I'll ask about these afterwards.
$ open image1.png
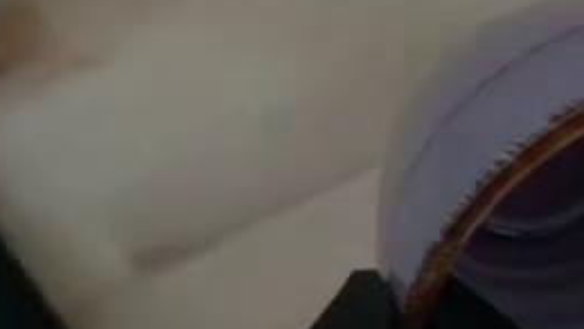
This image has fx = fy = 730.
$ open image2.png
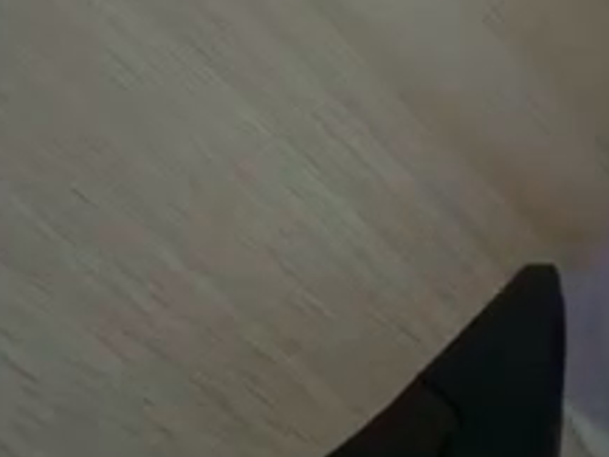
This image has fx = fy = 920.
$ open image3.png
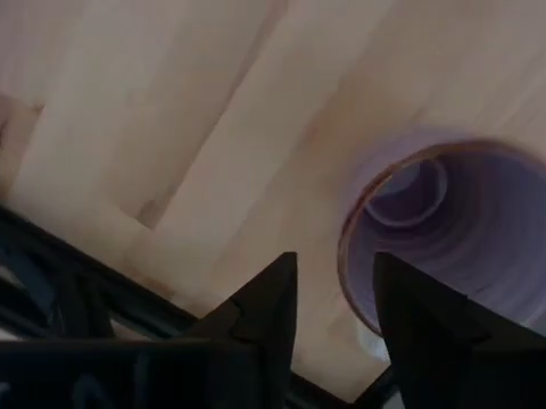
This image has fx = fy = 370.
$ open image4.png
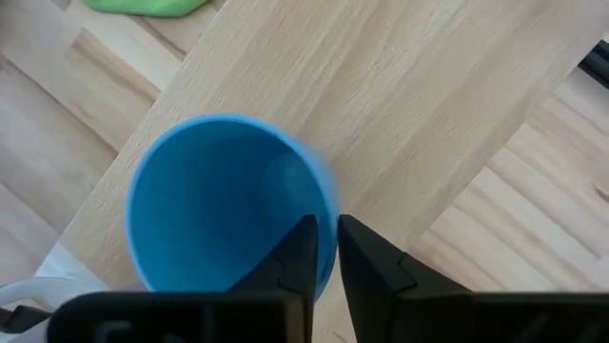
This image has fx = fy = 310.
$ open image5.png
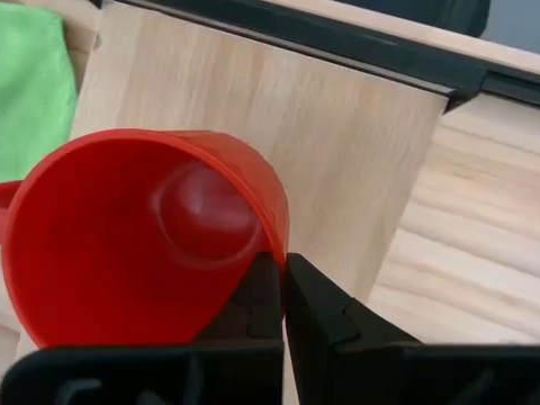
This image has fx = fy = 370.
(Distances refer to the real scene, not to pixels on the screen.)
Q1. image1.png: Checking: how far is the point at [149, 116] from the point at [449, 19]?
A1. 0.134 m

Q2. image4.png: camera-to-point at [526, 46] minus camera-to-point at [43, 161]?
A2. -0.200 m

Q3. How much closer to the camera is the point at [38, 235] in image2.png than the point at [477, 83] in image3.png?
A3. 0.059 m

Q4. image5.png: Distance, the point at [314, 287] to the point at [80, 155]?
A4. 0.076 m

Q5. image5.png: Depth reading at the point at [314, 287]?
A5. 0.082 m

